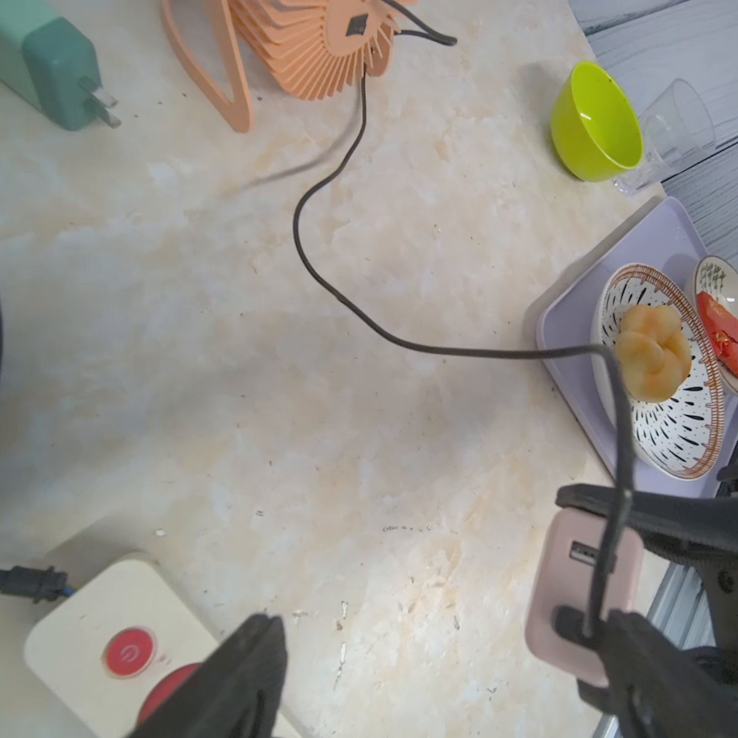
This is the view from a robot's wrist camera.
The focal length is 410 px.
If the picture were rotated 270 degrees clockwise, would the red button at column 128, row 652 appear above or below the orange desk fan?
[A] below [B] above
[A]
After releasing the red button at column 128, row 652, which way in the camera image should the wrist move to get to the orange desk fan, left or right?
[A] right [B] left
[A]
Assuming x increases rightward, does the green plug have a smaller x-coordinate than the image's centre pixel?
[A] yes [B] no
[A]
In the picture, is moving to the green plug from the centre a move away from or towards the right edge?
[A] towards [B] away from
[B]
